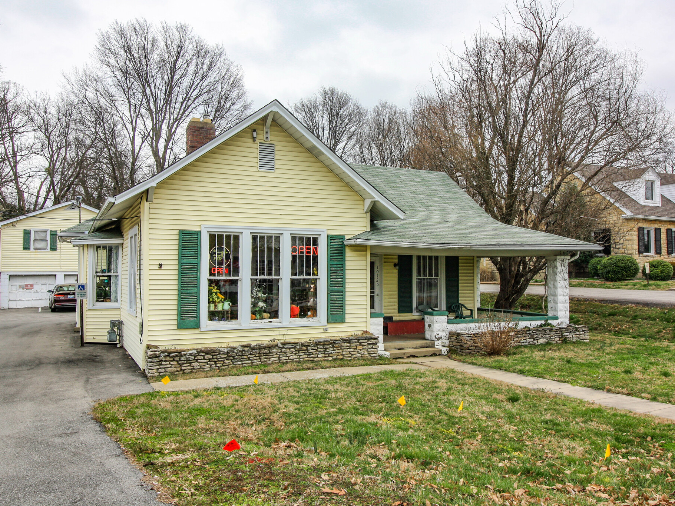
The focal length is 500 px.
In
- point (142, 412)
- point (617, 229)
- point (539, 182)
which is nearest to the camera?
point (142, 412)

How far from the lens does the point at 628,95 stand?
1680cm

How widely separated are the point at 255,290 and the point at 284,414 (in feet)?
13.6

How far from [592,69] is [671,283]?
12300mm

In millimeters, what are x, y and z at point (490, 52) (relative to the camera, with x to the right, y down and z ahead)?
(5580, -7313, 17982)

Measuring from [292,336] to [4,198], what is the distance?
30.7m

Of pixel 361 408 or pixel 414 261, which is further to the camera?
pixel 414 261

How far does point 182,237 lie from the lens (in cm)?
971

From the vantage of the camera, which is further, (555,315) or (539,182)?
(539,182)

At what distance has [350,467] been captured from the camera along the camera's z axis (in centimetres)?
479

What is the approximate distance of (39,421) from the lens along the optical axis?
6599mm

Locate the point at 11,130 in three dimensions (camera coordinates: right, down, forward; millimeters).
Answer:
(-20533, -7714, 31655)

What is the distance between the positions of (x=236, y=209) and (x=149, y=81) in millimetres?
23611

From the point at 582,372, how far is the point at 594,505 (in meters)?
5.95

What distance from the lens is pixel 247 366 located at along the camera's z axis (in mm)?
10000

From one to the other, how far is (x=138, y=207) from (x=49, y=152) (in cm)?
3041

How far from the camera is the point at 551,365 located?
33.2 ft

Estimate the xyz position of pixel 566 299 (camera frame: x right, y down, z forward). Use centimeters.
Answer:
(655, 134, 1401)

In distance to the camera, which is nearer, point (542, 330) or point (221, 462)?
point (221, 462)

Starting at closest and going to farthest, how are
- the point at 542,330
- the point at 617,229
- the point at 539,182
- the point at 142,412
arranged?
the point at 142,412 < the point at 542,330 < the point at 539,182 < the point at 617,229

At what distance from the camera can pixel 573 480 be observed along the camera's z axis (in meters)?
4.47

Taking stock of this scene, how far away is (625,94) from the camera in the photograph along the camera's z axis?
16.8m

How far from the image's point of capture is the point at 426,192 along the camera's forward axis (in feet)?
51.1
